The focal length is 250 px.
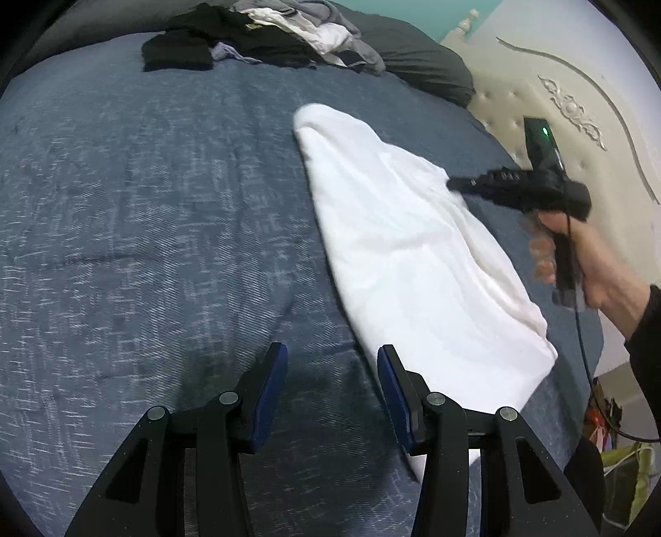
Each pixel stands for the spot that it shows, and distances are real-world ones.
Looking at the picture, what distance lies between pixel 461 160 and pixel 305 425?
55.7 cm

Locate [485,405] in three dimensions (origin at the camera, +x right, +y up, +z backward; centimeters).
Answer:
(12.0, -9.6, -15.1)

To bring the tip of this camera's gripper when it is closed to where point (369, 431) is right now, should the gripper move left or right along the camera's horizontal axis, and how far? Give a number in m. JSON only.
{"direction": "right", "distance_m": 0.026}

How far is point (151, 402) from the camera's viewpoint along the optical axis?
9.6cm

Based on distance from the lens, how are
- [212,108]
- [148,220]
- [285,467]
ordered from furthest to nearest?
[212,108]
[148,220]
[285,467]

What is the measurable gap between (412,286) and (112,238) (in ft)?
0.694

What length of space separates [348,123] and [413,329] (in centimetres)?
21.0

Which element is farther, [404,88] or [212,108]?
[404,88]

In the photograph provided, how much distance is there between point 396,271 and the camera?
0.184m

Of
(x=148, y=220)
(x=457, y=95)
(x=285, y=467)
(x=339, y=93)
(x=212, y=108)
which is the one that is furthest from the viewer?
(x=457, y=95)

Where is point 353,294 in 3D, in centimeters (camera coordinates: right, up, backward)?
(1.6, -0.9, -16.6)

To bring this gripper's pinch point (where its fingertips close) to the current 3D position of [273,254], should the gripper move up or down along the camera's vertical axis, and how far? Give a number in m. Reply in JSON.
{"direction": "up", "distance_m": 0.051}

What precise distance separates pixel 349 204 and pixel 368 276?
0.200 feet

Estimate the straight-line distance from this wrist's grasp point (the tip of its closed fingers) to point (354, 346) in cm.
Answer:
3.7

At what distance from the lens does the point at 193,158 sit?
6.56 inches

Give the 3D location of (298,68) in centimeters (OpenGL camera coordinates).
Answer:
(-6.1, 41.8, -37.1)

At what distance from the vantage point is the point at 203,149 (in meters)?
0.175

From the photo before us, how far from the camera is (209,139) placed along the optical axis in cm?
18.3

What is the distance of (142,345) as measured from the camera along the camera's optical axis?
0.353 ft

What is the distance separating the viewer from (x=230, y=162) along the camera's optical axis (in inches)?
7.10

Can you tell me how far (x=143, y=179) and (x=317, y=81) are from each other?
1.246ft

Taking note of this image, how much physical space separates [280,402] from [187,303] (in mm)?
76

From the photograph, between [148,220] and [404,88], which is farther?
[404,88]

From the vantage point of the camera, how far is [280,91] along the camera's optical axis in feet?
0.928

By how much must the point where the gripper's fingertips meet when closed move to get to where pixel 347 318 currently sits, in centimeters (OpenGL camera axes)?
(1.3, 0.9, -4.0)

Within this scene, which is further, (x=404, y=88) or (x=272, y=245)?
(x=404, y=88)

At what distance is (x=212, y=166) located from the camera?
0.561 ft
